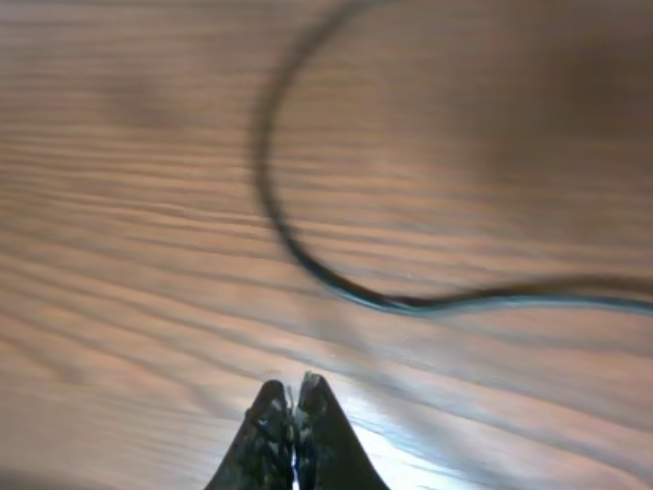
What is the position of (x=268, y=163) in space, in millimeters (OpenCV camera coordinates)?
(-27, -37, 229)

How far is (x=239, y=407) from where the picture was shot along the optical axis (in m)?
0.23

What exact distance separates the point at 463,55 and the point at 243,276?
0.428 feet

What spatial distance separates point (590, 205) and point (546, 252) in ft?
0.07

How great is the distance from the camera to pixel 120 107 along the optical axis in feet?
0.83

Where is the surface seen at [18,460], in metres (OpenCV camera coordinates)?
(-0.168, 0.118, 0.261)

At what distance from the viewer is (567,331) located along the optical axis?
0.19 m

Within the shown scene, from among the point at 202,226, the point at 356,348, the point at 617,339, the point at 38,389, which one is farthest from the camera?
the point at 38,389

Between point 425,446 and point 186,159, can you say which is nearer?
point 425,446

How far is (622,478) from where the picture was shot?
0.19m

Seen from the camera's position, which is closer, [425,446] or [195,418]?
[425,446]

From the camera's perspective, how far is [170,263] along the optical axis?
24.1 centimetres

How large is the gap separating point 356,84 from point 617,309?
0.433 feet

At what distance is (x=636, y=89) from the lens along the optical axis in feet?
0.63

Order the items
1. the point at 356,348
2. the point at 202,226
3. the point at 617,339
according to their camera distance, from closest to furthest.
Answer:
1. the point at 617,339
2. the point at 356,348
3. the point at 202,226

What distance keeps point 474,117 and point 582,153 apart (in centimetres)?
4.1

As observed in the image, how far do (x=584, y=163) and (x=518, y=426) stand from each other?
10.0 centimetres

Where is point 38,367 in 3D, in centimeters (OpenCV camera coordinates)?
(-15.5, 6.6, 26.0)

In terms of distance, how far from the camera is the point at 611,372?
0.19 m

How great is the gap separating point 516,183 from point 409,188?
1.57 inches

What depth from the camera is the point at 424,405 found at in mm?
206

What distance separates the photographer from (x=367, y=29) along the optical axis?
220 mm

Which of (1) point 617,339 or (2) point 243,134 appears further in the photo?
(2) point 243,134
